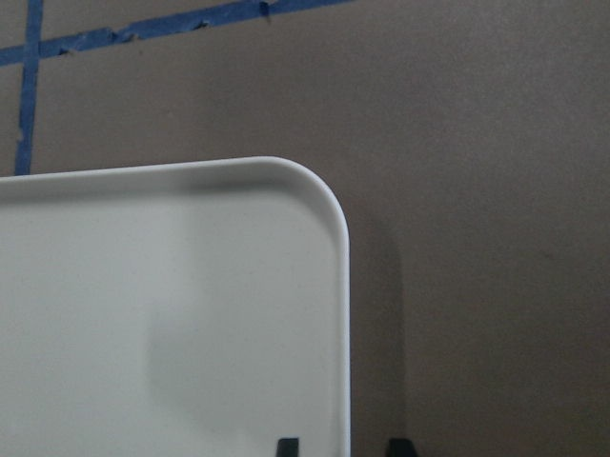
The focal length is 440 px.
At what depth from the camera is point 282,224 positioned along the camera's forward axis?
0.582 ft

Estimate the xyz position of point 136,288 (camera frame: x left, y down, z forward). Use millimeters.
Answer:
(74, 27, 191)

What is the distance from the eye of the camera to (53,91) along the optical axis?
22.4 centimetres

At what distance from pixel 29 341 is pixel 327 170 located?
0.157m

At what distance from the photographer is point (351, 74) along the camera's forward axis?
18.2 cm

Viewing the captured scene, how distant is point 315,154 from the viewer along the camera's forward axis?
7.11 inches

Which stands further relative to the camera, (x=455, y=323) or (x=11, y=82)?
(x=11, y=82)

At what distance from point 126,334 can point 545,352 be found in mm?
163

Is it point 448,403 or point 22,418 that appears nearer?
point 448,403

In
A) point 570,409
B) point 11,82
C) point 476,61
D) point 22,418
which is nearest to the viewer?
point 570,409

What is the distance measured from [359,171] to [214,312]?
82mm

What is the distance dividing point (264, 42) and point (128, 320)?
13.5cm

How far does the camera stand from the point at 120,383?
0.186 metres

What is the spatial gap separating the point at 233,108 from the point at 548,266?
14.0 centimetres

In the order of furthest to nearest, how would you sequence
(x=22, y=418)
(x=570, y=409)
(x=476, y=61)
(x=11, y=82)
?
(x=11, y=82) > (x=22, y=418) > (x=476, y=61) > (x=570, y=409)

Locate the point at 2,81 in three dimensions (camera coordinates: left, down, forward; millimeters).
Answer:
(163, -78, 236)

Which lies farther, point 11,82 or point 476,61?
point 11,82

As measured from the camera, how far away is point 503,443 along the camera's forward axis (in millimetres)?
148

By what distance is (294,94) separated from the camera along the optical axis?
7.38 inches

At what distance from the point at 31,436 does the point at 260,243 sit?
13.4 centimetres

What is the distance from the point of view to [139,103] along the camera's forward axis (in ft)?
0.685

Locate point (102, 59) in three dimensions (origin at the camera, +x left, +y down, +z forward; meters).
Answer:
(0.101, -0.083, 0.219)

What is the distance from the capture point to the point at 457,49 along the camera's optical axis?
0.171 metres
